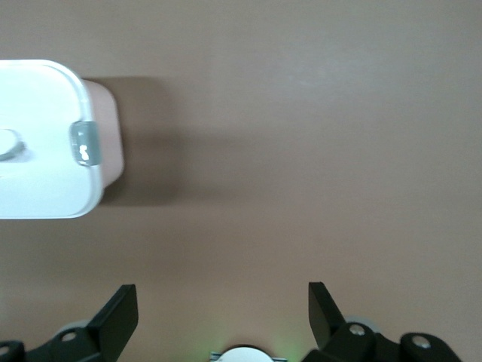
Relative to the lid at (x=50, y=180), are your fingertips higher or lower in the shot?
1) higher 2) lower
2
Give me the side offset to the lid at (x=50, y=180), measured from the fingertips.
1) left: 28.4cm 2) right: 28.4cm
1
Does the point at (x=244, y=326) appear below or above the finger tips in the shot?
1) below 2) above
1
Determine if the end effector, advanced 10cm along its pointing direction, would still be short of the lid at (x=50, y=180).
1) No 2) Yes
2
